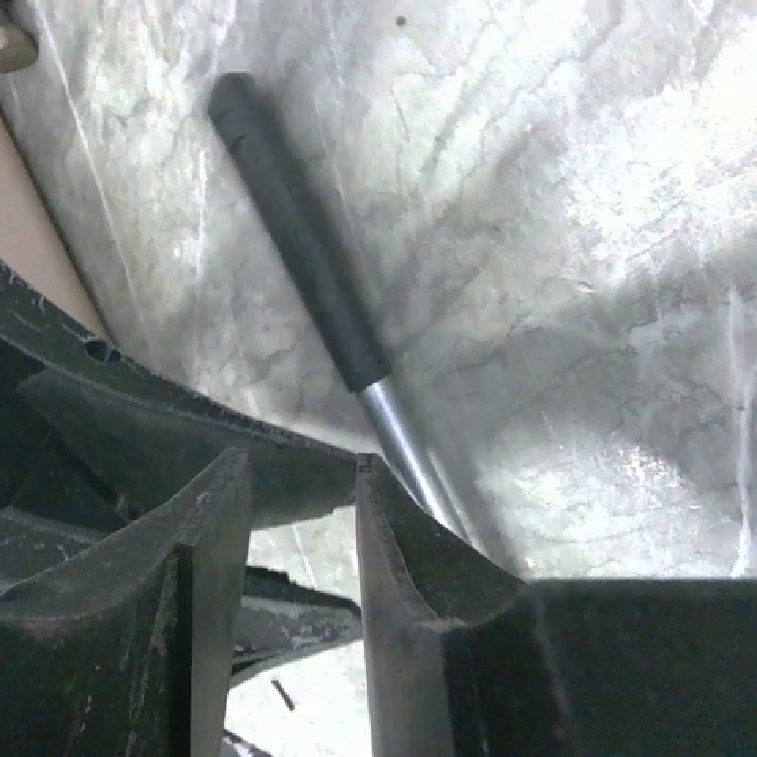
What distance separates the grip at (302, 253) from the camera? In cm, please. Maybe 17.1 centimetres.
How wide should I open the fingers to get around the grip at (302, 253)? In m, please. 0.014 metres or so.
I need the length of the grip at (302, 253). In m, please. Around 0.086 metres long.
